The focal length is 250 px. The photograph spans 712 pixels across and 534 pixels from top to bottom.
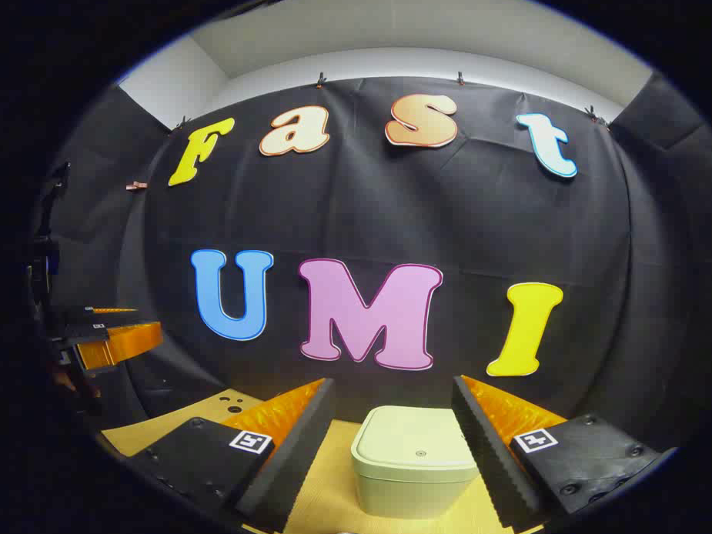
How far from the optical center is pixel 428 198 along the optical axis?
54.6 cm

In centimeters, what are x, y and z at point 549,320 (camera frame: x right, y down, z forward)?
(49.5, 15.5, 47.7)

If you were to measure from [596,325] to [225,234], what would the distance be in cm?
113.7

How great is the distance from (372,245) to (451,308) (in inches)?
9.95

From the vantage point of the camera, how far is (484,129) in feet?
1.629

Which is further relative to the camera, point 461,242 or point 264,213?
point 264,213

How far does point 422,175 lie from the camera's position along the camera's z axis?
0.545 meters

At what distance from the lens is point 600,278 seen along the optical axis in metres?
0.430

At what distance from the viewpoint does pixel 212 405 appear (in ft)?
2.213

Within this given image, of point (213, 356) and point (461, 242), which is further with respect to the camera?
point (213, 356)

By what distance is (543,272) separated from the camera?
47.9 cm

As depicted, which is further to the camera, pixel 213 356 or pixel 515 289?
pixel 213 356

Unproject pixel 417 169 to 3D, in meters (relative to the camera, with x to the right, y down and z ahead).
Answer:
(0.142, -0.272, 0.547)

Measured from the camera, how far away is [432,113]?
0.529 meters

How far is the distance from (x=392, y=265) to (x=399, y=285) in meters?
0.055

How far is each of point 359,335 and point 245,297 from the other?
1.122ft

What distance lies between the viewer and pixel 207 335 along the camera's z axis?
2.335 feet
